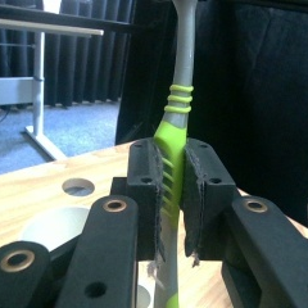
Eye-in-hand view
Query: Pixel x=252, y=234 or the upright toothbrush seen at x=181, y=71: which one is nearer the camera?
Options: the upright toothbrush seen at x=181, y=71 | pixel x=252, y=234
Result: pixel x=252, y=234
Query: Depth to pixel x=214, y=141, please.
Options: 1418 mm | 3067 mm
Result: 1418 mm
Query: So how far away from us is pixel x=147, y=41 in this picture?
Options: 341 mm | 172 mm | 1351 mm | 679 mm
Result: 1351 mm
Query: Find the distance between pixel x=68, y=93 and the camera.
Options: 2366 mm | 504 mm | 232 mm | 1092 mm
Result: 2366 mm
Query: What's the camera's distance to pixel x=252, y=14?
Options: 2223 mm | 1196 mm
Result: 1196 mm
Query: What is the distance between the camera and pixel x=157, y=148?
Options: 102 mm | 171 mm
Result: 102 mm
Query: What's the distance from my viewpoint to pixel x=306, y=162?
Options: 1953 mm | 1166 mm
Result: 1166 mm
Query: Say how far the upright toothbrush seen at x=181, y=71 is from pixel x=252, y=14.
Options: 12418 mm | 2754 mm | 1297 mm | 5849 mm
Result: 1297 mm
